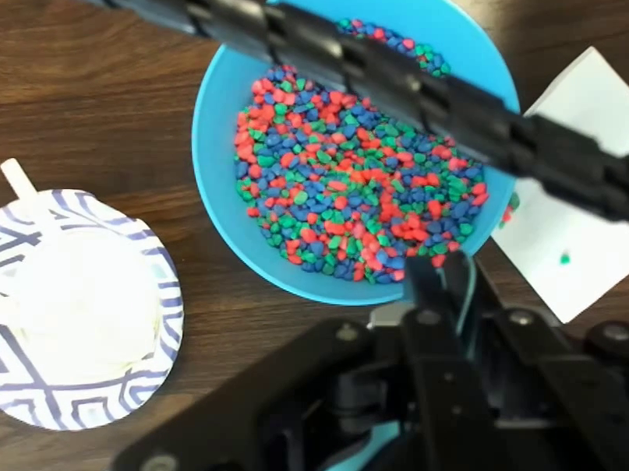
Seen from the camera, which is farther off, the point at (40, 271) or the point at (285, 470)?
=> point at (40, 271)
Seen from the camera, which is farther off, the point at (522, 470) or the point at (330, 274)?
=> point at (330, 274)
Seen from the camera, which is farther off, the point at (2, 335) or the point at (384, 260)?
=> point at (2, 335)
